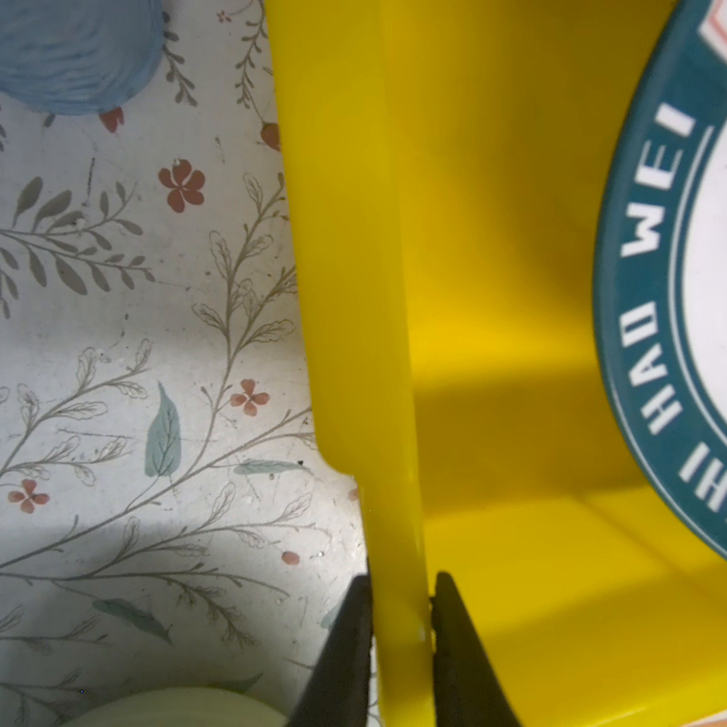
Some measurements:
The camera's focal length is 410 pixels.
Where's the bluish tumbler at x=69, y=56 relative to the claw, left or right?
left
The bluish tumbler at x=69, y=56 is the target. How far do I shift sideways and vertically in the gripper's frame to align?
left by 9.0 centimetres and up by 10.8 centimetres
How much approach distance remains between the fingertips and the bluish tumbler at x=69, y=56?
7.7 centimetres
